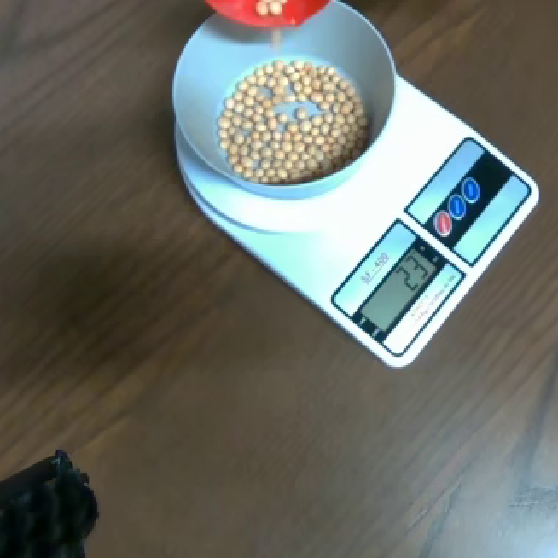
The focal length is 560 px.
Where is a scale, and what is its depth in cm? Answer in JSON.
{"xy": [386, 246], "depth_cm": 34.2}
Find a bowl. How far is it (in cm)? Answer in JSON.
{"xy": [337, 41], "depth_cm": 32.8}
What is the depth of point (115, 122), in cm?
38.4
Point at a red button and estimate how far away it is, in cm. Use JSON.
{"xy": [442, 220], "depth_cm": 34.9}
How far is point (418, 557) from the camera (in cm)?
32.3
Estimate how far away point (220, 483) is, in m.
0.332
